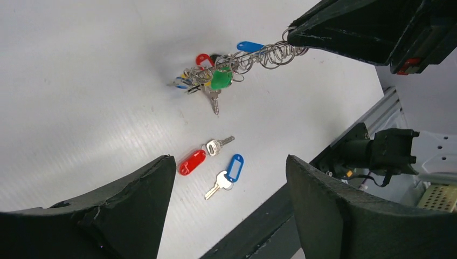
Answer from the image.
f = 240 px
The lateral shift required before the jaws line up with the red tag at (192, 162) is 54 mm left.
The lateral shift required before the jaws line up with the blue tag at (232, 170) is 2 mm right.
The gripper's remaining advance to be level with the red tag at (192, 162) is 97 mm.
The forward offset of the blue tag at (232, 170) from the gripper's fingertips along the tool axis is 105 mm.
